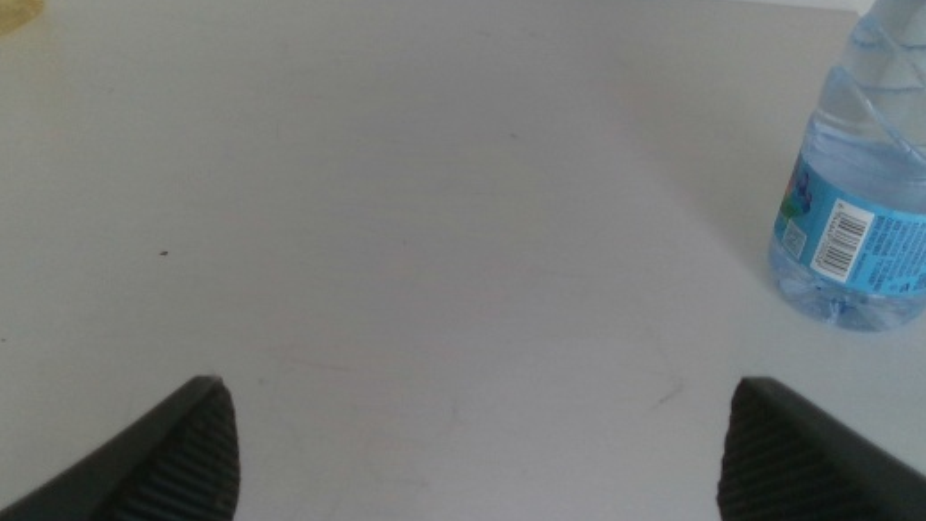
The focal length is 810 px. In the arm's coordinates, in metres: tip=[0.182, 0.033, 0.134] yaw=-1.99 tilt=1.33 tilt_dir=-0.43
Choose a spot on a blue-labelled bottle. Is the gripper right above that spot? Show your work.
Blue-labelled bottle: at (880, 163)
Going straight down, the gripper lands: below the image
Error right in the image ≈ 0.148 m
Error up in the image ≈ 0.168 m
Image right, in the arm's axes = (cos(yaw), sin(yaw)) = (cos(-1.99), sin(-1.99)) = (-0.407, -0.913)
Image up, in the arm's axes = (-sin(yaw), cos(yaw)) = (0.913, -0.407)
Move = error right × image right + error up × image up = 0.148 × (-0.407, -0.913) + 0.168 × (0.913, -0.407) = (0.093, -0.204) m
New position = tip + move = (0.182, 0.033) + (0.093, -0.204) = (0.275, -0.171) m
Distance to move = √(0.093² + (-0.204)²) = 0.224 m
Lined up (within 0.02 m)? 0.224 ≥ 0.02, so no
